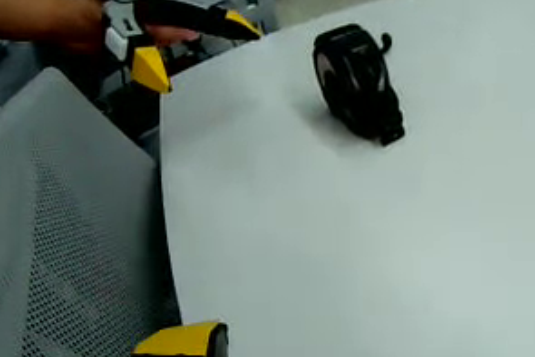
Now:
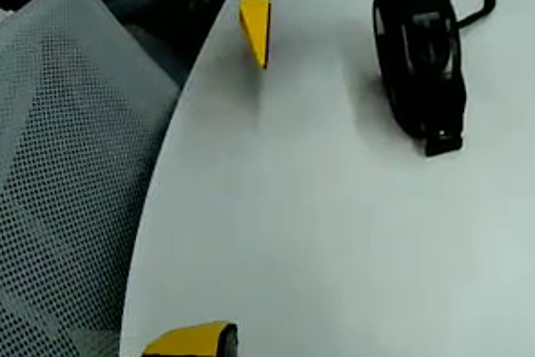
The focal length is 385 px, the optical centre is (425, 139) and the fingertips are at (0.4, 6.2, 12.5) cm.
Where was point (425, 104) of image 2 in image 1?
[371, 110]
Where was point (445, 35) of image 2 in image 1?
[376, 58]
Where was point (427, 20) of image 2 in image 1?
[362, 50]
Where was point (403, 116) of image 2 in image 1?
[356, 124]
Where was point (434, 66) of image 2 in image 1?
[373, 80]
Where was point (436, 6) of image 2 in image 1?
[363, 41]
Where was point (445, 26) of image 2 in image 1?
[374, 52]
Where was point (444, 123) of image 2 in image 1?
[388, 121]
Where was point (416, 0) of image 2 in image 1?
[348, 40]
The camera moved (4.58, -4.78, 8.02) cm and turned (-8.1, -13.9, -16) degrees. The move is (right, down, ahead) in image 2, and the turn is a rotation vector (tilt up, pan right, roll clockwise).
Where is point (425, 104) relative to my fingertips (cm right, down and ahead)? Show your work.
Same point in image 1: (371, 110)
Lens distortion: small
With the camera's turn undone = (371, 110) rotated by (8.1, 13.9, 16) degrees = (482, 54)
Disparity in x = 482 - 425 = 57 px
Pixels from centre = 482 - 425 = 57 px
Depth = (focal length · move right - pixels from centre · move ahead) / disparity = (385 · 4.58 - 57 · 8.02) / 57 = (1763.3 - 457.14) / 57 = 1306.16 / 57 = 22.9 cm
Right of the camera = (x - centre x) · depth / focal length = (425 - 425) · 22.9 / 385 = 0.0 cm
Down from the camera = (y - centre y) · depth / focal length = (104 - 139) · 22.9 / 385 = -2.1 cm
From the fingertips = (right, down, depth) - fingertips = (0.0, -2.1, 22.9) - (0.4, 6.2, 12.5) = (-0.4, -8.3, 10.4) cm
Between the fingers? no
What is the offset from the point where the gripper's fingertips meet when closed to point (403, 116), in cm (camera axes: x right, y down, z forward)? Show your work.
Same point in image 1: (356, 124)
Lens distortion: small
With the camera's turn undone = (356, 124) rotated by (8.1, 13.9, 16) degrees = (463, 64)
Disparity in x = 463 - 403 = 60 px
Pixels from centre = 463 - 425 = 38 px
Depth = (focal length · move right - pixels from centre · move ahead) / disparity = (385 · 4.58 - 38 · 8.02) / 60 = (1763.3 - 304.76) / 60 = 1458.54 / 60 = 24.3 cm
Right of the camera = (x - centre x) · depth / focal length = (403 - 425) · 24.3 / 385 = -1.4 cm
Down from the camera = (y - centre y) · depth / focal length = (116 - 139) · 24.3 / 385 = -1.5 cm
From the fingertips = (right, down, depth) - fingertips = (-1.4, -1.5, 24.3) - (0.4, 6.2, 12.5) = (-1.8, -7.7, 11.8) cm
Between the fingers? no
